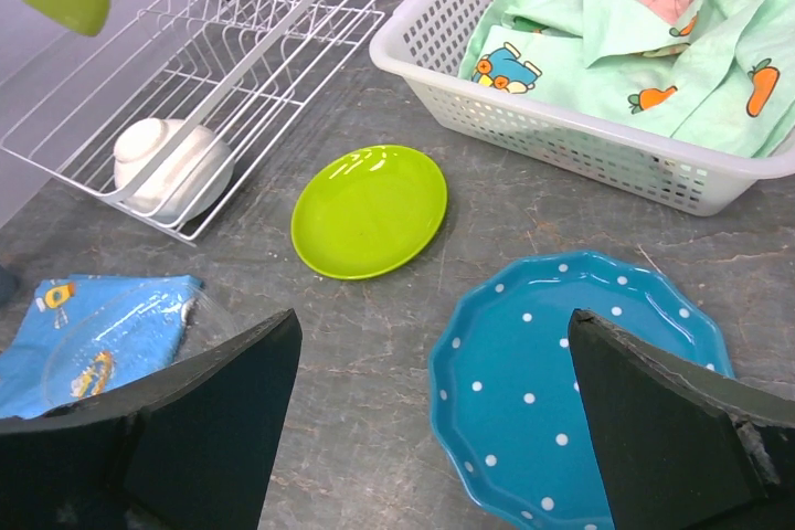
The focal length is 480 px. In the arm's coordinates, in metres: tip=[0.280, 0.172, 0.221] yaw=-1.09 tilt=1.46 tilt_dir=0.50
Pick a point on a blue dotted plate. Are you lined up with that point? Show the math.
Blue dotted plate: pixel (507, 407)
Going straight down, the gripper lands at: (503, 451)
Gap right in the image ~ 0.005 m
Gap up in the image ~ 0.029 m
Image right, in the arm's axes = (cos(yaw), sin(yaw)) = (cos(-1.09), sin(-1.09)) = (0.462, -0.887)
Image up, in the arm's axes = (-sin(yaw), cos(yaw)) = (0.887, 0.462)
Move = gap right * image right + gap up * image up = 0.005 * (0.462, -0.887) + 0.029 * (0.887, 0.462) = (0.028, 0.009) m
Target = tip + move = (0.280, 0.172) + (0.028, 0.009) = (0.308, 0.181) m
Length of the move = sqrt(0.028**2 + 0.009**2) = 0.029 m
Lined up (within 0.02 m)? 0.029 >= 0.02, so no
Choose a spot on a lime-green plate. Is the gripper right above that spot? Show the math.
Lime-green plate: pixel (370, 209)
Going straight down, the gripper lands at: (503, 451)
Gap right in the image ~ -0.109 m
Gap up in the image ~ 0.224 m
Image right, in the arm's axes = (cos(yaw), sin(yaw)) = (cos(-1.09), sin(-1.09)) = (0.462, -0.887)
Image up, in the arm's axes = (-sin(yaw), cos(yaw)) = (0.887, 0.462)
Move = gap right * image right + gap up * image up = -0.109 * (0.462, -0.887) + 0.224 * (0.887, 0.462) = (0.148, 0.200) m
Target = tip + move = (0.280, 0.172) + (0.148, 0.200) = (0.428, 0.372) m
Length of the move = sqrt(0.148**2 + 0.200**2) = 0.249 m
Lined up (within 0.02 m)? 0.249 >= 0.02, so no
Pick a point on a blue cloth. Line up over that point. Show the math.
Blue cloth: pixel (101, 334)
Going straight down, the gripper lands at: (503, 451)
Gap right in the image ~ -0.363 m
Gap up in the image ~ 0.118 m
Image right, in the arm's axes = (cos(yaw), sin(yaw)) = (cos(-1.09), sin(-1.09)) = (0.462, -0.887)
Image up, in the arm's axes = (-sin(yaw), cos(yaw)) = (0.887, 0.462)
Move = gap right * image right + gap up * image up = -0.363 * (0.462, -0.887) + 0.118 * (0.887, 0.462) = (-0.063, 0.376) m
Target = tip + move = (0.280, 0.172) + (-0.063, 0.376) = (0.217, 0.548) m
Length of the move = sqrt((-0.063)**2 + 0.376**2) = 0.381 m
Lined up before moving (within 0.02 m)? 0.381 >= 0.02, so no
